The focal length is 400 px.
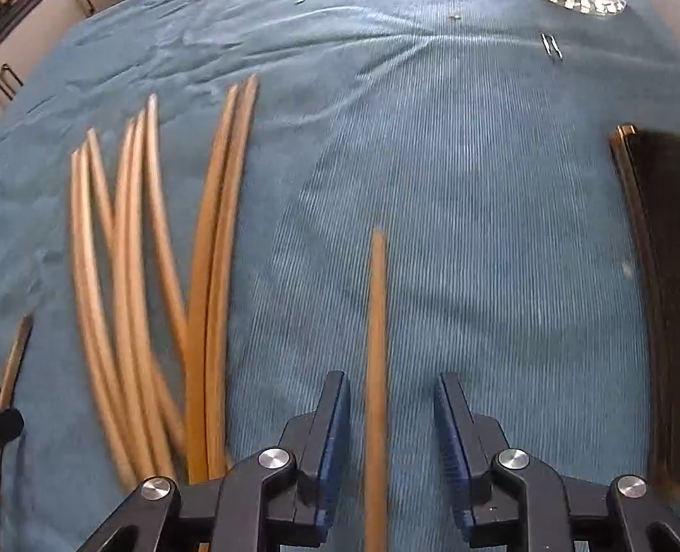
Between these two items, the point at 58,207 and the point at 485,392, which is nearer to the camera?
the point at 485,392

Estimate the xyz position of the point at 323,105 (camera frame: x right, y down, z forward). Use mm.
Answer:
(-10, -86, 187)

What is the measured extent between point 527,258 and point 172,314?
0.464 feet

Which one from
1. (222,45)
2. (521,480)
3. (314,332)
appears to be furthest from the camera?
(222,45)

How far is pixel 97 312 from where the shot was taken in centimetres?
16.4

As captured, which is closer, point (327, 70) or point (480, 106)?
point (480, 106)

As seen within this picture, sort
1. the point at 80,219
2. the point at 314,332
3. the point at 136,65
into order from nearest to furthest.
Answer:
the point at 314,332 < the point at 80,219 < the point at 136,65

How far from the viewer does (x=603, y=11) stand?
185 mm

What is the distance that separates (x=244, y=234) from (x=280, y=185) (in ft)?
0.089

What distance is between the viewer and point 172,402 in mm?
142

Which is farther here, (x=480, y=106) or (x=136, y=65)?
(x=136, y=65)

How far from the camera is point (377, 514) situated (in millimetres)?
111

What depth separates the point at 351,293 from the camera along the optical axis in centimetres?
14.4

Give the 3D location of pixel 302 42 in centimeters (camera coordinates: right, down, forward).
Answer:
(-2.8, -14.6, 21.6)

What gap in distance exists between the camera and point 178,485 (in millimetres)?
128

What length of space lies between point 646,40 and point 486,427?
0.271 m

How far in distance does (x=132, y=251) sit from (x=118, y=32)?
0.323 metres

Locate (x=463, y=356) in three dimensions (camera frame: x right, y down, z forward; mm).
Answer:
(41, 27, 126)

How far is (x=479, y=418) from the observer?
3.71 inches

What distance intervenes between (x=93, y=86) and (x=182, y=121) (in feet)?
0.531

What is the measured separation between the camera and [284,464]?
78 millimetres

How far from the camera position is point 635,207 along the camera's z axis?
0.127 metres

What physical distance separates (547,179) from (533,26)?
0.127 m
